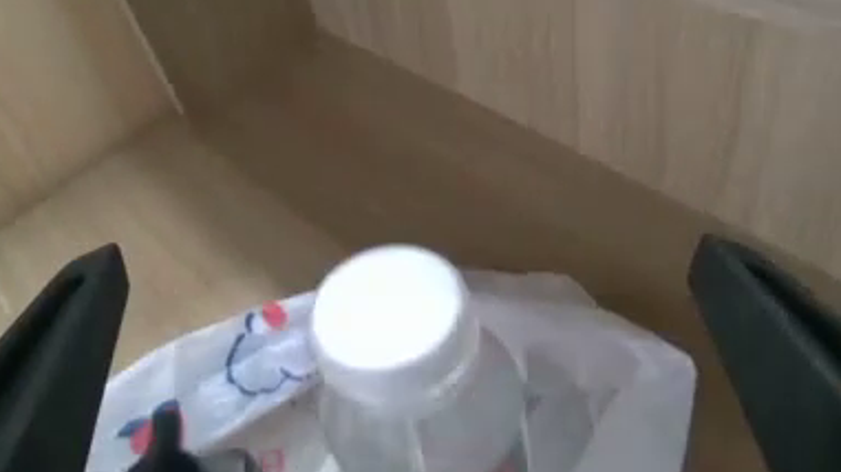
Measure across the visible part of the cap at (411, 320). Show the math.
Physical size: about 3.5 cm
Edge pixels: (317, 352), (467, 302)
Size in pixels = sqrt((467 - 317)^2 + (352 - 302)^2) = 158 px
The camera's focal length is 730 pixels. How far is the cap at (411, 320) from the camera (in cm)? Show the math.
Distance = focal length * physical size / size in pixels = 730 * 3.5 / 158 = 16.2 cm
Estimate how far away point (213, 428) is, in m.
0.348
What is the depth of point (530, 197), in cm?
45.7
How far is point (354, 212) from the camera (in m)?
0.487
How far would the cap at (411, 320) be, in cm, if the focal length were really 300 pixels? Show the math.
Distance = focal length * physical size / size in pixels = 300 * 3.5 / 158 = 6.6 cm
